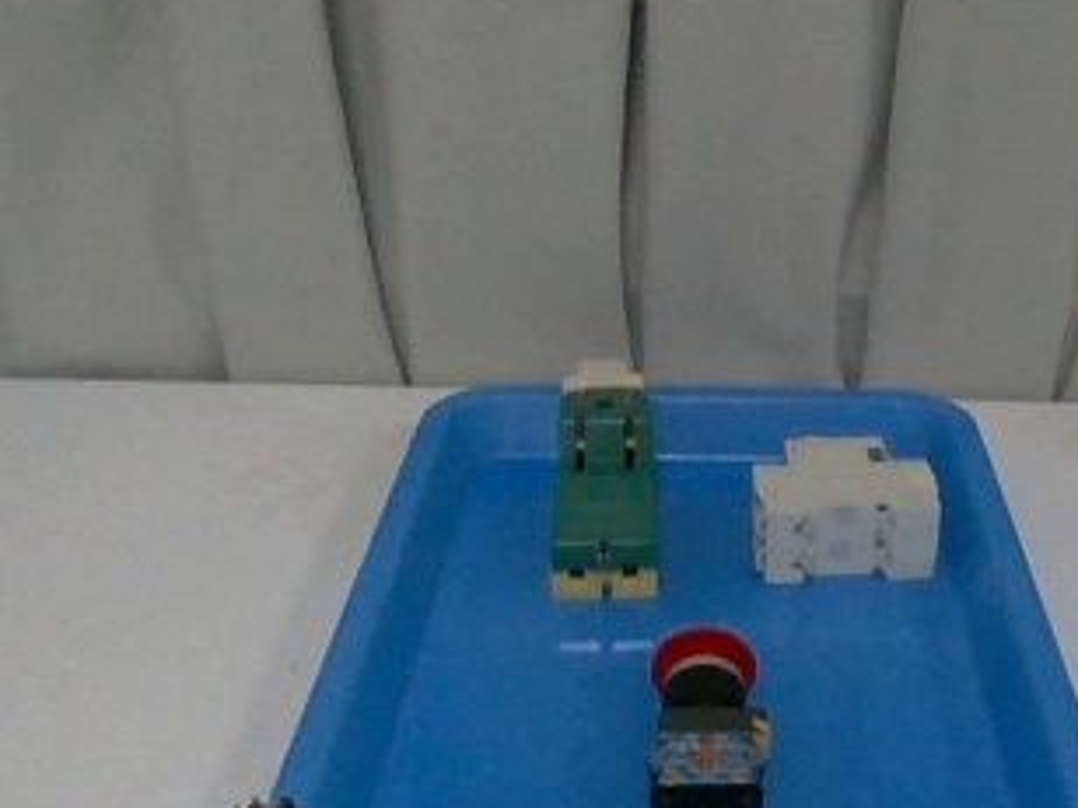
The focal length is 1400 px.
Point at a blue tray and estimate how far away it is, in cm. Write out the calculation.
Pixel: (484, 715)
Edge pixels: (336, 635), (1053, 645)
Span in the image = √((1053 − 336)² + (645 − 635)²) = 717 px
Actual span ≈ 26.3 cm
Distance from the camera = focal length × actual span ÷ span in the image = 1400 × 26.3 ÷ 717 = 51.4 cm
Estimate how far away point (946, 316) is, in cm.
70.4
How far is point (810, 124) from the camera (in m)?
0.65
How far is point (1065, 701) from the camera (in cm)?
49.1
